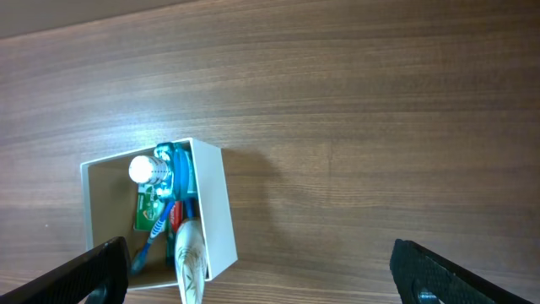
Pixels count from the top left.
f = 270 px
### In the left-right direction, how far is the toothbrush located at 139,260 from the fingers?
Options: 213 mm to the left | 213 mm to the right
213 mm to the left

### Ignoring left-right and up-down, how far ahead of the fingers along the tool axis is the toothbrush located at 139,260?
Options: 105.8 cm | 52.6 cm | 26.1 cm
26.1 cm

